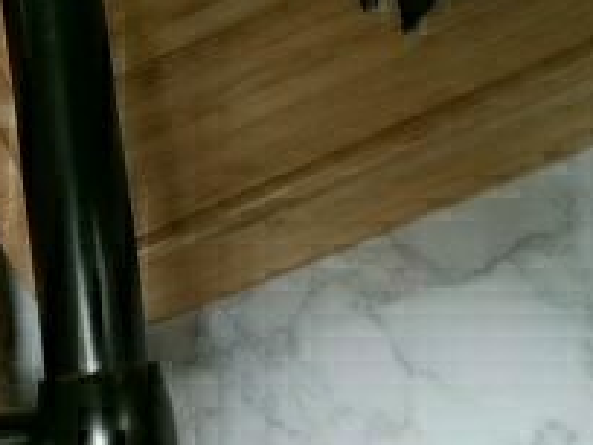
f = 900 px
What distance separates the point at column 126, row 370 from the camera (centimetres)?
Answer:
17.6 cm.
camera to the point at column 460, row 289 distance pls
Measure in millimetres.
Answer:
255 mm.
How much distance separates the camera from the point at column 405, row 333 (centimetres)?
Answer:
25.7 cm.
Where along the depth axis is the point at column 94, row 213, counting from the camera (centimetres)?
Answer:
18.1 cm.
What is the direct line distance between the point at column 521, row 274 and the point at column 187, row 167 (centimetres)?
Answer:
9.7 cm.
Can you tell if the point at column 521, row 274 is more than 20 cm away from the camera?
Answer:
Yep.
